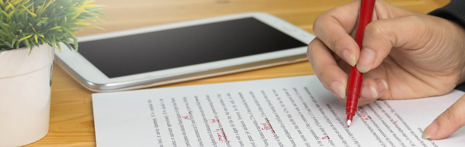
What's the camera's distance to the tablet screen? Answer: The tablet screen sits about 19.6in away.
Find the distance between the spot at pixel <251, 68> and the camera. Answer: The depth is 18.8in.
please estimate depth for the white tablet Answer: That's 19.3in.
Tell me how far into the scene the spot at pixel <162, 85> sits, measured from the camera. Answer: Depth: 17.8in.
